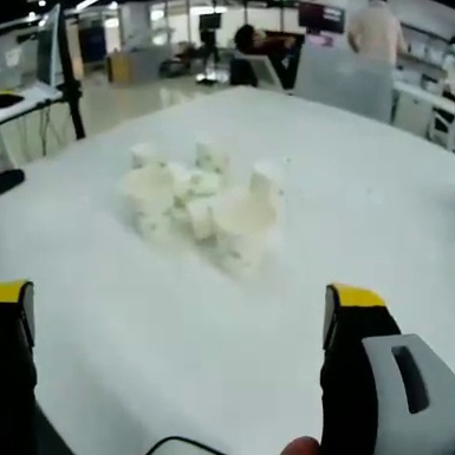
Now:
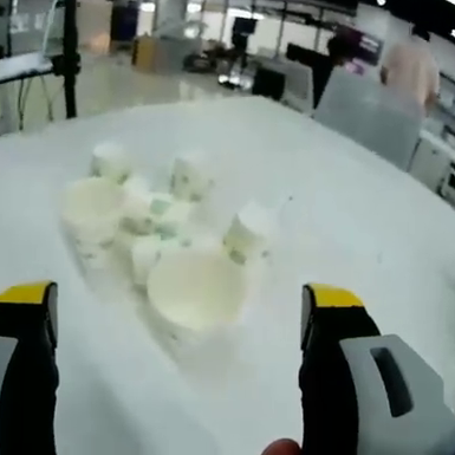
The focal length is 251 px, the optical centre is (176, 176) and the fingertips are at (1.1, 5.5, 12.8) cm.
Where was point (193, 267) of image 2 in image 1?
[238, 203]
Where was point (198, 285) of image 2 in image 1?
[245, 211]
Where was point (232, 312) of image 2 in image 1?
[271, 222]
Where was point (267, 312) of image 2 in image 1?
[292, 237]
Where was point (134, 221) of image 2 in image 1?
[178, 197]
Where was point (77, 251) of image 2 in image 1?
[141, 227]
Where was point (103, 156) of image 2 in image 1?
[140, 153]
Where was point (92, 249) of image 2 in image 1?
[156, 219]
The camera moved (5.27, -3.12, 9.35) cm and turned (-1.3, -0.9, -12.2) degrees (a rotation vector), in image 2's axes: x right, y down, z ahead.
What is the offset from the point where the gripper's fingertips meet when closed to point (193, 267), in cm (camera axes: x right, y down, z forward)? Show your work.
Same point in image 1: (238, 203)
Lens distortion: small
Without the rotation = (238, 203) rotated by (1.3, 0.9, 12.2) degrees = (235, 210)
Parallax in y = 210 - 267 = -57 px
Pixels from centre = 210 - 176 = 34 px
Depth = (focal length * move down - pixels from centre * move ahead) / parallax = (251 * (-3.12) - 34 * 9.35) / (-57) = (-783.12 - 317.9) / (-57) = -1101.02 / (-57) = 19.3 cm
Right of the camera ≈ 1.3 cm
Down from the camera ≈ 7.4 cm
Offset = (right, down, depth) - fingertips = (1.3, 7.4, 19.3) - (1.1, 5.5, 12.8) = (0.2, 1.9, 6.5) cm
Between the fingers? no
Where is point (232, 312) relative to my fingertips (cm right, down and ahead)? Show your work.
Same point in image 1: (271, 222)
Lens distortion: too large to triangulate
Depth ≈ 15.7 cm
Right of the camera ≈ 3.9 cm
Down from the camera ≈ 9.7 cm
Offset = (right, down, depth) - fingertips = (3.9, 9.7, 15.7) - (1.1, 5.5, 12.8) = (2.8, 4.2, 2.9) cm
Between the fingers? no
